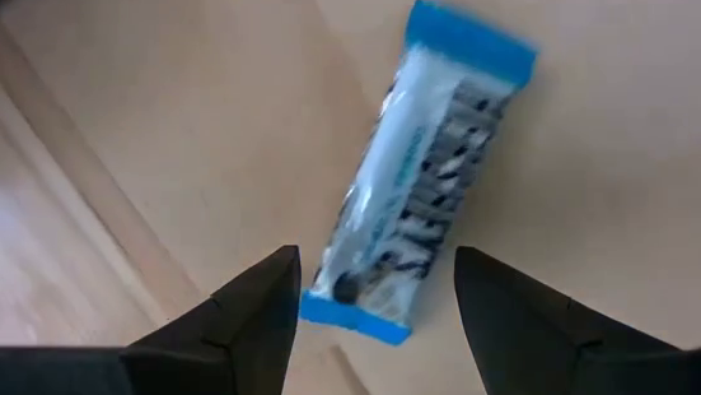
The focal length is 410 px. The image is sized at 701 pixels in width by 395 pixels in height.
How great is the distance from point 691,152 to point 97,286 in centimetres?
17.7

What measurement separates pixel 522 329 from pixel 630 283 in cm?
6.9

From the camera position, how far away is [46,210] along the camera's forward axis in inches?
4.82

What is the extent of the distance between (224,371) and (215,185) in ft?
0.239

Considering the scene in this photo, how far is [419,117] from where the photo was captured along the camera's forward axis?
10.1 cm

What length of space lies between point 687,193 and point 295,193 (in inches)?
4.26

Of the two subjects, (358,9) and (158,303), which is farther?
(158,303)

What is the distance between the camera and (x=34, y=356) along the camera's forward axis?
3.5cm

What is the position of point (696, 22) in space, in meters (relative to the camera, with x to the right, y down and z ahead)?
(0.086, -0.044, 0.103)

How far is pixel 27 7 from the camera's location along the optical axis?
0.108 m

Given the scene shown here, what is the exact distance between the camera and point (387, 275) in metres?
0.114

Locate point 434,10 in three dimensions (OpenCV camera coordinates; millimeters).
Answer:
(20, -44, 98)

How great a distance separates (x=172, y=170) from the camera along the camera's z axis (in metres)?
0.118

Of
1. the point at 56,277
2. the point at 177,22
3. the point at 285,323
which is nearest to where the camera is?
the point at 285,323

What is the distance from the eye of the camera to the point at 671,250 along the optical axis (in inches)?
4.62

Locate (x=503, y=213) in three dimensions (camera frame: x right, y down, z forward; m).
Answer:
(0.043, 0.004, 0.117)

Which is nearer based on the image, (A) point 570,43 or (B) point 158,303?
(A) point 570,43

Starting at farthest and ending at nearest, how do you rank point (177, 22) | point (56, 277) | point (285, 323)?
point (56, 277) → point (177, 22) → point (285, 323)

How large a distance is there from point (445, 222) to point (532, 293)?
0.035 metres

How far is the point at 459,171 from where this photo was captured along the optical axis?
10.6 centimetres

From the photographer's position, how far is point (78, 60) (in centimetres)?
11.1

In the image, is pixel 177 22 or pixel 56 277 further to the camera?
pixel 56 277

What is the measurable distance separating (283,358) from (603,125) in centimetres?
10.0
